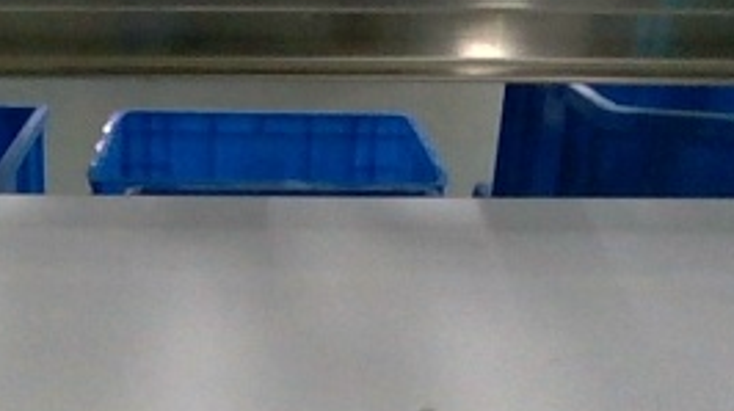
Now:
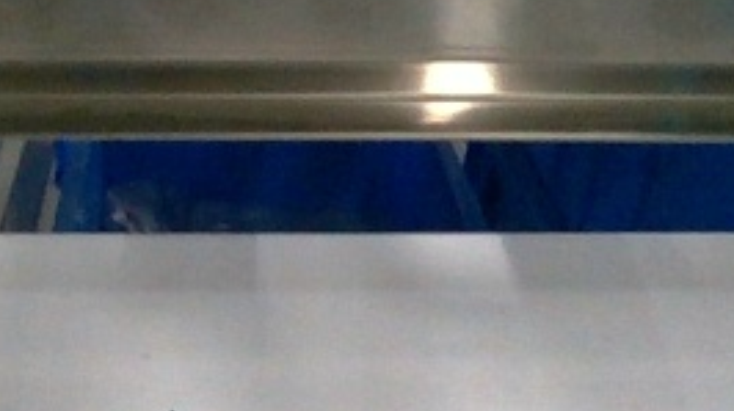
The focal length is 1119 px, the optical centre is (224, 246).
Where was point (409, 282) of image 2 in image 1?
[396, 225]
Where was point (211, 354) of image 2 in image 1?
[226, 266]
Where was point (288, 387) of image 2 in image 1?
[290, 287]
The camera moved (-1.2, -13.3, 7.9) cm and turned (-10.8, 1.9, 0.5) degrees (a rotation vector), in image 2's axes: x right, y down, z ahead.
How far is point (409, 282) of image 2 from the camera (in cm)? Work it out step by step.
Match in image 1: (396, 225)
Lens distortion: small
With the camera's turn undone = (396, 225) rotated by (10.8, -1.9, -0.5) degrees = (360, 10)
Parallax in y = 10 − 282 = -272 px
Pixels from centre = 10 − 246 = -236 px
Depth = (focal length × move down − pixels from centre × move ahead) ÷ parallax = (1119 × (-13.3) − (-236) × 7.9) ÷ (-272) = (-14882.7 − (-1864.4)) ÷ (-272) = -13018.3 ÷ (-272) = 47.9 cm
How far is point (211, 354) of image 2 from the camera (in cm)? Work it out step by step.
Match in image 1: (226, 266)
Lens distortion: small
With the camera's turn undone = (226, 266) rotated by (10.8, -1.9, -0.5) degrees = (188, 53)
Parallax in y = 53 − 354 = -301 px
Pixels from centre = 53 − 246 = -193 px
Depth = (focal length × move down − pixels from centre × move ahead) ÷ parallax = (1119 × (-13.3) − (-193) × 7.9) ÷ (-301) = (-14882.7 − (-1524.7)) ÷ (-301) = -13358 ÷ (-301) = 44.4 cm
